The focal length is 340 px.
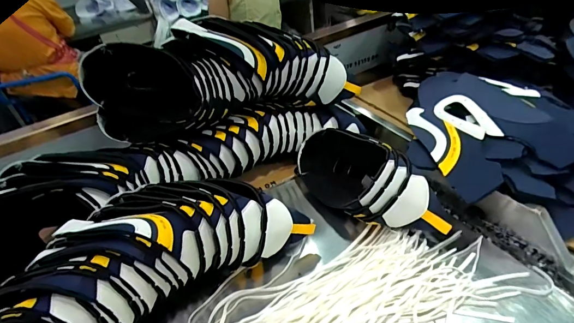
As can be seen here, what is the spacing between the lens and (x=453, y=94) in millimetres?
642

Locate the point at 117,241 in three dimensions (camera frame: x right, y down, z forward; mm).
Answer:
(-226, 107, 453)

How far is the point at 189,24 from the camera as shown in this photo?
0.655 meters

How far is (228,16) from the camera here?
67.69 inches

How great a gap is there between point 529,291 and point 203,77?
62.4cm

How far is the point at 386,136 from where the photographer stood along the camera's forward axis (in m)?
0.749

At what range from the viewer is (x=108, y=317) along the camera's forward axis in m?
0.436

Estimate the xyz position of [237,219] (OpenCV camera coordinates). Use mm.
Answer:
(-75, 86, 511)

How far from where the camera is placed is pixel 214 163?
0.690 m

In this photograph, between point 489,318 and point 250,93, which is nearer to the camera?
point 489,318

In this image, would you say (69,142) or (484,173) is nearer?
(484,173)

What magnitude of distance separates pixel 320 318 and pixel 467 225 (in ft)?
1.010

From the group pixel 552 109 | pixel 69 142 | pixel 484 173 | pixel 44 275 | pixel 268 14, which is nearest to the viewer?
pixel 44 275

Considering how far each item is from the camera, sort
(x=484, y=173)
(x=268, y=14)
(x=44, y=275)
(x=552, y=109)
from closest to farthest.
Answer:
(x=44, y=275)
(x=484, y=173)
(x=552, y=109)
(x=268, y=14)

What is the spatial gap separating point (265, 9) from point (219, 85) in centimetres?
133.2

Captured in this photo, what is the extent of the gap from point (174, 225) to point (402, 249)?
0.353 meters

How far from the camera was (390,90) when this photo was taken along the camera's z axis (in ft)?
3.049

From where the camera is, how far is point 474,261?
524 millimetres

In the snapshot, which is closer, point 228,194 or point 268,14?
point 228,194

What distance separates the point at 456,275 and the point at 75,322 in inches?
20.39

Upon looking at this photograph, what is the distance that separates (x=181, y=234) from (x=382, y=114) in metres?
0.547

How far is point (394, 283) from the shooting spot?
49.3 centimetres

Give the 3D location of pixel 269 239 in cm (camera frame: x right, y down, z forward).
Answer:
(-2.7, 12.1, 52.7)
